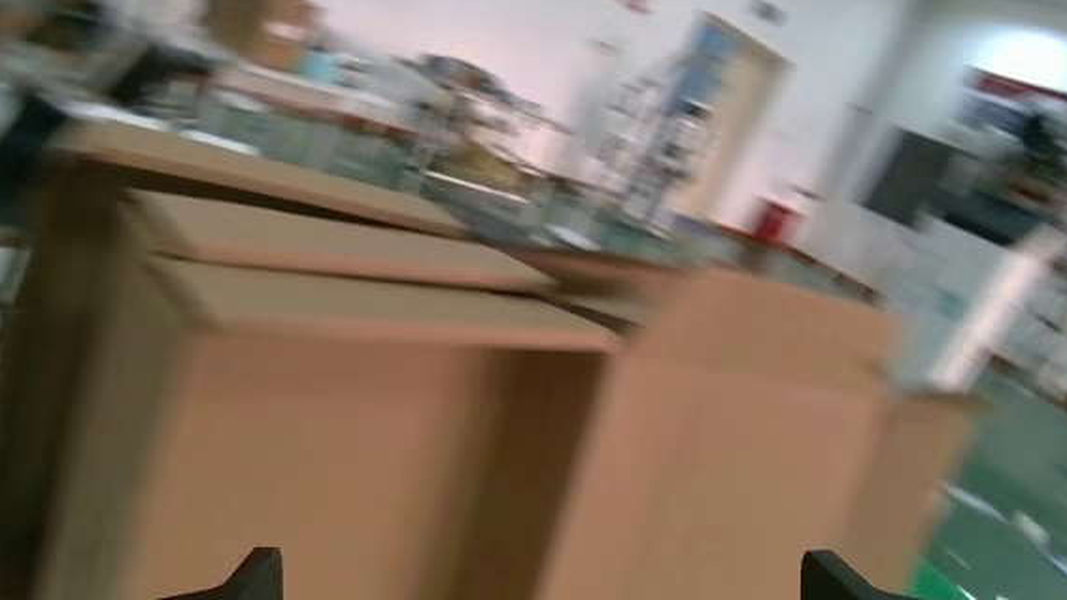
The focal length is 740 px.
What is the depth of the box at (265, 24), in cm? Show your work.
Real span ≈ 39.9 cm
Edges: (210, 2), (307, 41)
Span in pixels = √((307 − 210)² + (41 − 2)²) = 105 px
Distance from the camera = focal length × real span / span in pixels = 740 × 39.9 / 105 = 281.2 cm
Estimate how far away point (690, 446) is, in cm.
36.0
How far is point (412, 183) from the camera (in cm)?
478.3
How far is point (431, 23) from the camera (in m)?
5.382
